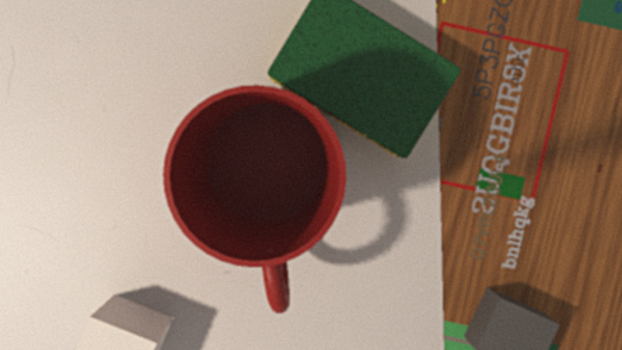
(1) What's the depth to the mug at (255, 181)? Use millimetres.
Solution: 347 millimetres
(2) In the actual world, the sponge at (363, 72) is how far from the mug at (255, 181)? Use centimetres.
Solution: 9.9 centimetres
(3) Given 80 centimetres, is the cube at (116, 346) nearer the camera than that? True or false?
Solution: True
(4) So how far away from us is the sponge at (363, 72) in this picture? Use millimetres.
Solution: 321 millimetres
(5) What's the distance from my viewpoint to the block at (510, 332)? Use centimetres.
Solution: 34.1 centimetres
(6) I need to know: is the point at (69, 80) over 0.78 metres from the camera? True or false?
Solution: False
